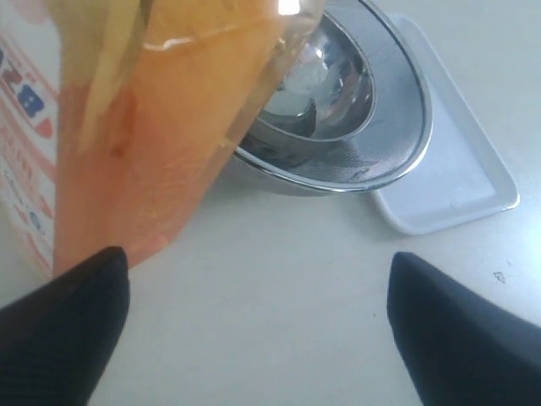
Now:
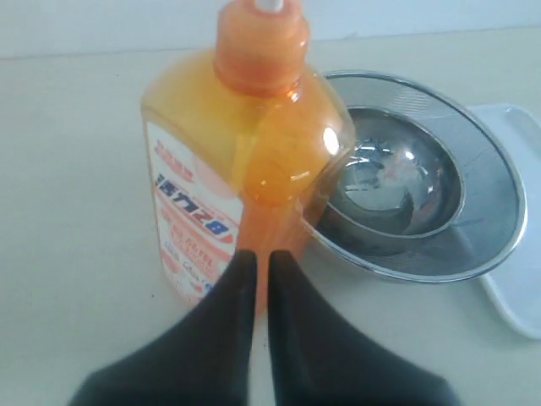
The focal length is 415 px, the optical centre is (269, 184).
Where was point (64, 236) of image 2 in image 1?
out of view
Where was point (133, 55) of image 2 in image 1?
out of view
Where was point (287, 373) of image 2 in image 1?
on the gripper
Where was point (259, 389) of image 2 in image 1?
hidden
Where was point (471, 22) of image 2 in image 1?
out of view
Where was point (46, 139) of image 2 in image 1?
out of view
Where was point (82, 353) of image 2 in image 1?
out of view
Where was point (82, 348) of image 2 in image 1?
out of view
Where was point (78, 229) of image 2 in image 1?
out of view
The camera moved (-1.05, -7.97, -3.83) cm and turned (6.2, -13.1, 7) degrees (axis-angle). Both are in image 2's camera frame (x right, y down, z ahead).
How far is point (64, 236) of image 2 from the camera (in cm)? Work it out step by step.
In image 1: out of view, so can't triangulate
Estimated depth ≈ 35.0 cm
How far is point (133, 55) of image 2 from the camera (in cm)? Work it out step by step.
In image 1: out of view, so can't triangulate
Estimated depth ≈ 50.6 cm
